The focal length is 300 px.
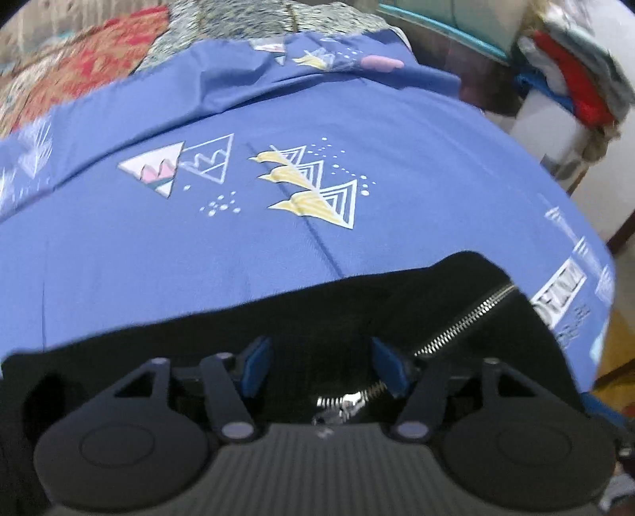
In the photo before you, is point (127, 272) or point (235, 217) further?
point (235, 217)

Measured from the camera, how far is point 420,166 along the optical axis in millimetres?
295

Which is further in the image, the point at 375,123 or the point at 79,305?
the point at 375,123

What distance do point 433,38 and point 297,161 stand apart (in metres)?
0.490

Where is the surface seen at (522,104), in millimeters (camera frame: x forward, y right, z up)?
(397, 372, 315)

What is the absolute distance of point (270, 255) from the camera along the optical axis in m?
0.212

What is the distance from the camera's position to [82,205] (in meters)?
0.230

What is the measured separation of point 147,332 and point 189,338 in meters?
0.030

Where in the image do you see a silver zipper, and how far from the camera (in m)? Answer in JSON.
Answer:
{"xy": [468, 318], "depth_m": 0.139}

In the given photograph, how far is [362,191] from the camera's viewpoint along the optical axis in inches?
10.24

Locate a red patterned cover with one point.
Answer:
(79, 75)

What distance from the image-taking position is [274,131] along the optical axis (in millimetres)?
314

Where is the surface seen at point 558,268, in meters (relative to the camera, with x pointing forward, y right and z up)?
(0.238, 0.246, 0.003)

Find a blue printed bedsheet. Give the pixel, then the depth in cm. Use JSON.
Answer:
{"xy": [278, 237], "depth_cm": 22.1}

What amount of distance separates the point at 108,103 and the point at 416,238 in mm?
434

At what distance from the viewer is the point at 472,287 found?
5.84 inches

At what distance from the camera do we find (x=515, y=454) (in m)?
0.044

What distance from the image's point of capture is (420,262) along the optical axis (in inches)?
8.68

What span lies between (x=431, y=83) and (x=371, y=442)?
0.572 metres

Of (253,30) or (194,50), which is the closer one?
(194,50)
